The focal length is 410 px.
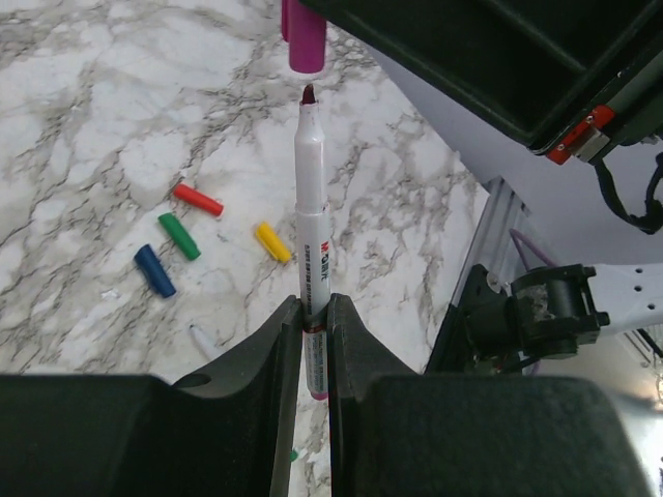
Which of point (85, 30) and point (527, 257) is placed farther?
point (527, 257)

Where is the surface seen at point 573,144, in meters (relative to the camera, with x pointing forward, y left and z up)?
(0.117, -0.069, 0.032)

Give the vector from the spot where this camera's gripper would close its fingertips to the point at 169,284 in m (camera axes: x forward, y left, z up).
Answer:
(0.151, 0.116, -0.004)

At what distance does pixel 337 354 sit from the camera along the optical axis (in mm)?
90

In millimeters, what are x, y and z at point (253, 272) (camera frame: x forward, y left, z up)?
(355, 72, -16)

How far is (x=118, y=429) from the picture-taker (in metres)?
0.031

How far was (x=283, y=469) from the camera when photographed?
91 mm

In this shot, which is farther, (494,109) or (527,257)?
(527,257)

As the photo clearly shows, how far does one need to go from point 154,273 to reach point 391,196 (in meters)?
0.301

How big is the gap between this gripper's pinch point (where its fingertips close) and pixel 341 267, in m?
0.267

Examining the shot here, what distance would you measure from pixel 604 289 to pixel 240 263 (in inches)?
13.15

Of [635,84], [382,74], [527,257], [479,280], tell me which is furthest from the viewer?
[527,257]

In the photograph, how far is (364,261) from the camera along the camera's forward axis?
17.23 inches

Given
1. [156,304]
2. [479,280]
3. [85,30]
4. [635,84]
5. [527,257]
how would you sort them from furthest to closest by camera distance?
[527,257] → [479,280] → [85,30] → [156,304] → [635,84]

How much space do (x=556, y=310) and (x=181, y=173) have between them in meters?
0.366

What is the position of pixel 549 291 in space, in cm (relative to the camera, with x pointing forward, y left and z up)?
(39.4, -20.9, -3.7)

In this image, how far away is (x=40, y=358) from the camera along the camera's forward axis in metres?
0.247

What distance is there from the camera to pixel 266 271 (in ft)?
1.191

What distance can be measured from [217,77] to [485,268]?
16.11 inches

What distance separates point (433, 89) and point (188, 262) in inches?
19.17

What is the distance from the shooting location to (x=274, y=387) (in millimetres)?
79

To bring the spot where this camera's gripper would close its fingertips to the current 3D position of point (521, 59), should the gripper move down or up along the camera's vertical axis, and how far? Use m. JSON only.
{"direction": "up", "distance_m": 0.074}

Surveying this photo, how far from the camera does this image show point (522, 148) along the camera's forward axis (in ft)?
2.089

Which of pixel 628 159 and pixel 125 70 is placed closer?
pixel 125 70

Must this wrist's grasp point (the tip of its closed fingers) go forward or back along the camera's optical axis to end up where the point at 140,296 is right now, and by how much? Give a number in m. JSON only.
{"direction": "forward", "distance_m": 0.145}

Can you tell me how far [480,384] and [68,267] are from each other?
30.8 centimetres

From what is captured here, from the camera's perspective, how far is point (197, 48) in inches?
15.94
